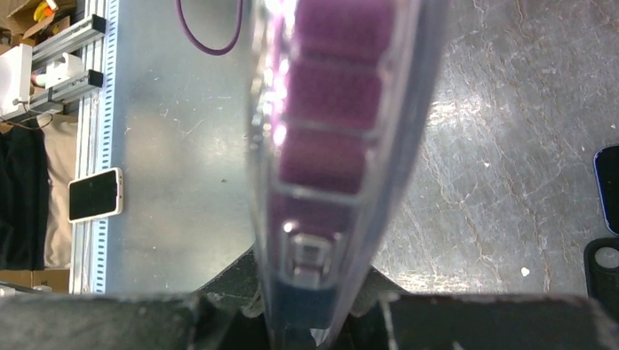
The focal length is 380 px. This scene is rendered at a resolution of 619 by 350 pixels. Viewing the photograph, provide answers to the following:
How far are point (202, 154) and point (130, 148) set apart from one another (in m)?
0.179

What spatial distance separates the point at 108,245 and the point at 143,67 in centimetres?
31.5

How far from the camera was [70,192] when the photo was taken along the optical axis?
719 millimetres

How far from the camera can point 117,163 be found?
2.187 ft

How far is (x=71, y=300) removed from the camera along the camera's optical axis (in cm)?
3.5

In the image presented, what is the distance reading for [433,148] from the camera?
0.380 meters

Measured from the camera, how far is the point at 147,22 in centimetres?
65.9

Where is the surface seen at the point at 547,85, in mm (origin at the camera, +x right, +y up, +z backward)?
(207, 77, -332)

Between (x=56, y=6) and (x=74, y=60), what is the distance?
87.76 inches

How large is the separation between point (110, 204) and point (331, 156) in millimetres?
679

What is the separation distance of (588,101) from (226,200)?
41.1 centimetres

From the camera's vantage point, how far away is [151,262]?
59.4 centimetres

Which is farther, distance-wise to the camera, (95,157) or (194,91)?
(95,157)

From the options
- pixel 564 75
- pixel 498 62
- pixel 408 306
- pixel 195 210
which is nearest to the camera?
pixel 408 306

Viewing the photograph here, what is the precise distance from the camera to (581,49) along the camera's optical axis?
32.1 centimetres

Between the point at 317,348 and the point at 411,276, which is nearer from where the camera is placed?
the point at 317,348

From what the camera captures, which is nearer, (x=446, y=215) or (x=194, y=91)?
(x=446, y=215)

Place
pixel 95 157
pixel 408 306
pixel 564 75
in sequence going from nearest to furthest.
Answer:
1. pixel 408 306
2. pixel 564 75
3. pixel 95 157

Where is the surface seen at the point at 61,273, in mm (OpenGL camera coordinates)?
(-643, -255, -978)

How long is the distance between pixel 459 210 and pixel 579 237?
0.312ft

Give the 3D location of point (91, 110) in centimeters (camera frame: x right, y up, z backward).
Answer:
(-42.2, 12.4, -73.3)

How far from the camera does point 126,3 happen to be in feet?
2.301

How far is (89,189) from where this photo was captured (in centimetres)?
68.5
